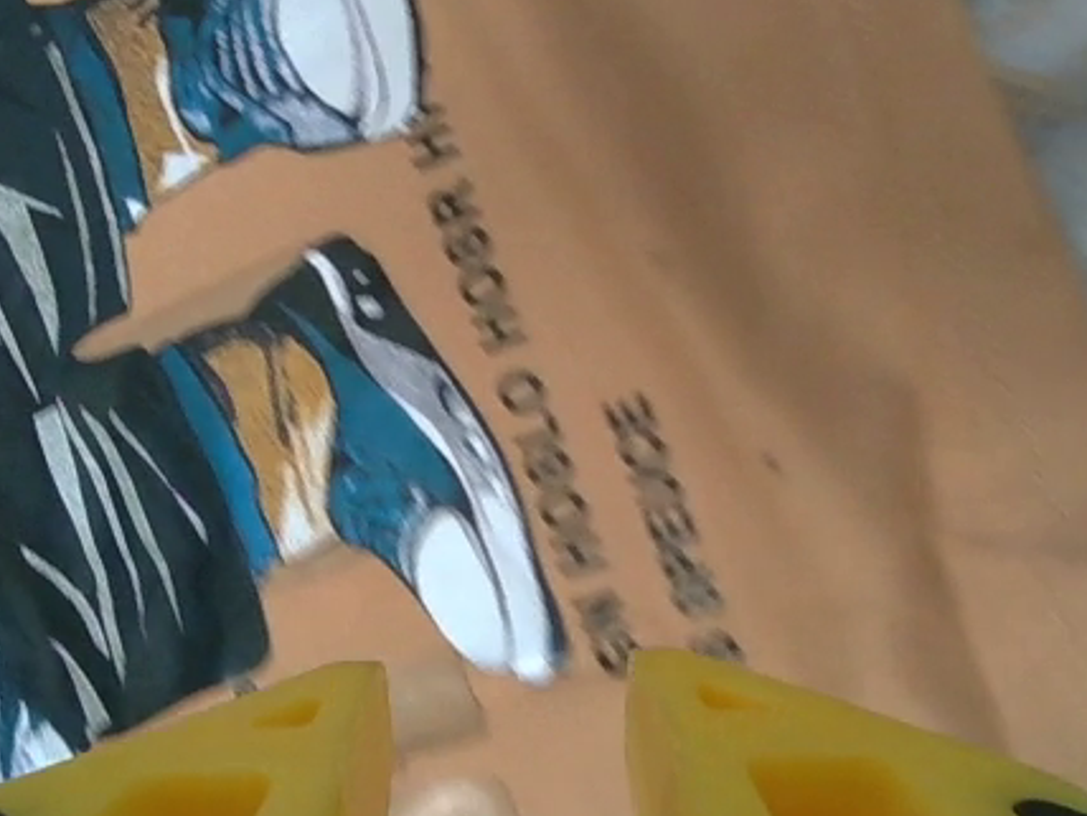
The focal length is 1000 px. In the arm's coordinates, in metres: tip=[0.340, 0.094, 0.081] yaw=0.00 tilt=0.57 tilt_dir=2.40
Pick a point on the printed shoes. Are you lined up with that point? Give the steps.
Printed shoes: at (420, 481)
Where the gripper would land: (687, 524)
Offset right in the picture ~ -0.046 m
Offset up in the picture ~ 0.003 m
Picture right, in the arm's axes = (cos(yaw), sin(yaw)) = (cos(0.00), sin(0.00)) = (1.000, 0.000)
Picture up, in the arm's axes = (-sin(yaw), cos(yaw)) = (0.000, 1.000)
Move = offset right * picture right + offset up * picture up = -0.046 * (1.000, 0.000) + 0.003 * (0.000, 1.000) = (-0.046, 0.003) m
Goal = tip + move = (0.340, 0.094) + (-0.046, 0.003) = (0.294, 0.097) m
Length of the move = sqrt((-0.046)**2 + 0.003**2) = 0.046 m
Lined up (within 0.02 m)? 0.046 >= 0.02, so no
